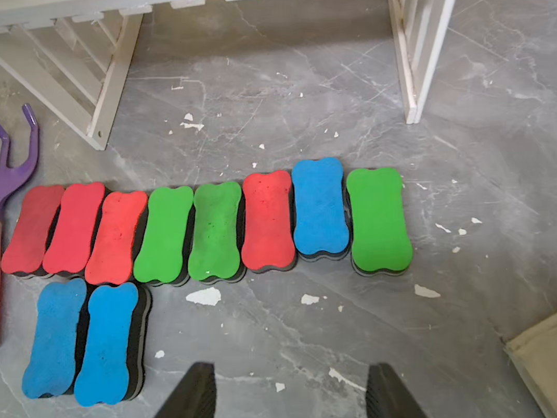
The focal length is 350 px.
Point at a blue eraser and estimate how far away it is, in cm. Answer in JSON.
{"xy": [320, 228], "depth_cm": 24.7}
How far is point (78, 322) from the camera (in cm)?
24.5
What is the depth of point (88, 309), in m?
0.25
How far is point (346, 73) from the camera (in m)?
0.32
